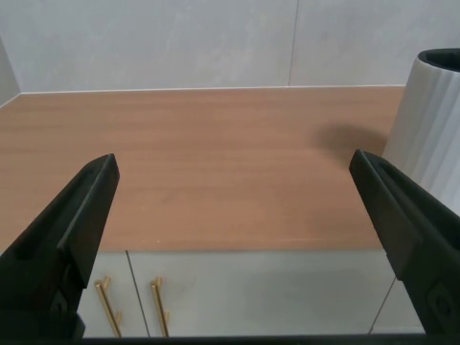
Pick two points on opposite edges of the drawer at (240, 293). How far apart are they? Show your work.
Real size ~ 35.9 cm
Edges: (140, 294), (386, 292)
Size in pixels = sqrt((386 - 140)**2 + (294 - 292)**2) = 246 px
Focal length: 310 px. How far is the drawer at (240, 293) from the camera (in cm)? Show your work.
Depth = focal length * real size / size in pixels = 310 * 35.9 / 246 = 45.2 cm
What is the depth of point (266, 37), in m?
0.780
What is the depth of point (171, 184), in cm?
46.8
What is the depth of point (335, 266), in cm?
40.9
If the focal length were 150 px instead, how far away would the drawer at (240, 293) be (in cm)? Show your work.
Depth = focal length * real size / size in pixels = 150 * 35.9 / 246 = 21.9 cm
